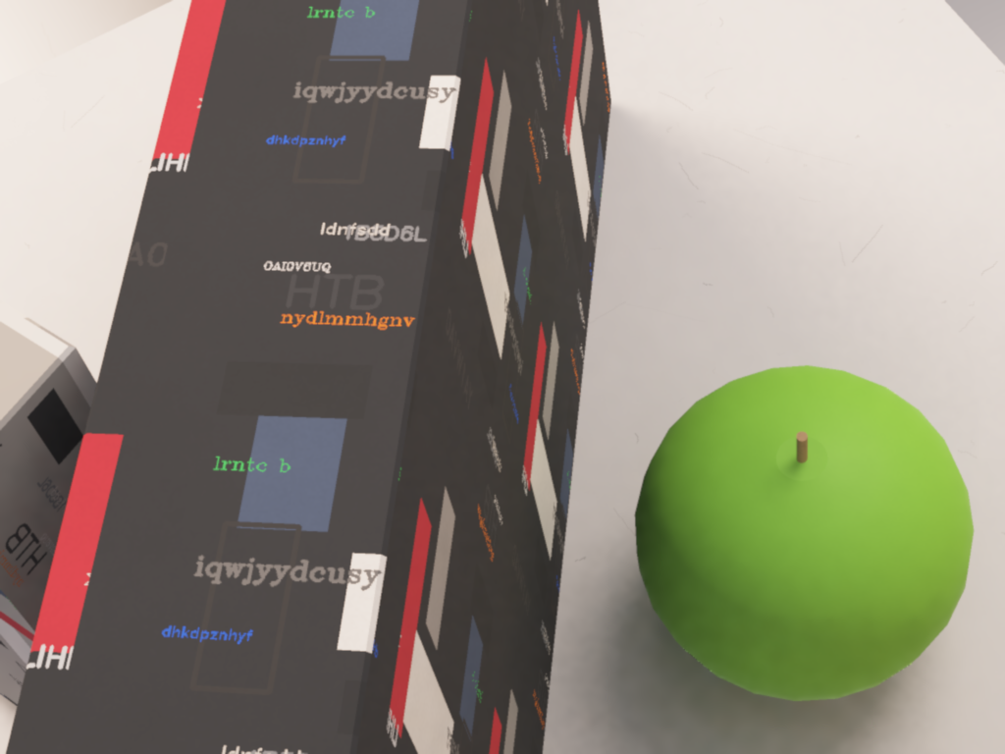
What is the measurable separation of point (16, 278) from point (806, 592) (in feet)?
0.900

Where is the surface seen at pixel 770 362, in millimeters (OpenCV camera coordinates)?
(74, -4, 550)

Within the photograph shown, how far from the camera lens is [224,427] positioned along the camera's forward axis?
334 millimetres

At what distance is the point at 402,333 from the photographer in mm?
339

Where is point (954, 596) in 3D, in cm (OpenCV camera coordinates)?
(10.5, 5.1, 46.3)

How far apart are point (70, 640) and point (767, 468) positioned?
0.186 metres

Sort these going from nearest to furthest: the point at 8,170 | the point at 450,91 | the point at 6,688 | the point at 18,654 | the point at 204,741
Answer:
1. the point at 204,741
2. the point at 450,91
3. the point at 18,654
4. the point at 6,688
5. the point at 8,170

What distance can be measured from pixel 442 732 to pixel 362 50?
0.127 m

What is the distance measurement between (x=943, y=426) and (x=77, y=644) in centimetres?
28.6

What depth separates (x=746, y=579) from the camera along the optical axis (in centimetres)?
44.8

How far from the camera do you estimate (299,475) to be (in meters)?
0.328

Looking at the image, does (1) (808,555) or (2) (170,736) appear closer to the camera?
(2) (170,736)

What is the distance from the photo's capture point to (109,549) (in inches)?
12.80

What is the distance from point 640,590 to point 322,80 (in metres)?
0.199

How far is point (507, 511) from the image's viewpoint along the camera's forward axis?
0.436 m

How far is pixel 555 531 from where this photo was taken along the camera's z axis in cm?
51.2

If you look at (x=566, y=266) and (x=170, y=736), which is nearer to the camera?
(x=170, y=736)

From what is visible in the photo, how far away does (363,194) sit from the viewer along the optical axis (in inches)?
14.00

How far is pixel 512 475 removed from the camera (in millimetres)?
441

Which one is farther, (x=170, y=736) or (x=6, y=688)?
(x=6, y=688)

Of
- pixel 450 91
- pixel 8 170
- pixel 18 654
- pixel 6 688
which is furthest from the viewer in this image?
pixel 8 170

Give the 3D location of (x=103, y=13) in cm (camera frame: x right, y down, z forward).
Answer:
(-13.0, -11.8, 65.0)

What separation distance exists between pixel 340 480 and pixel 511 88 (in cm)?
12.8
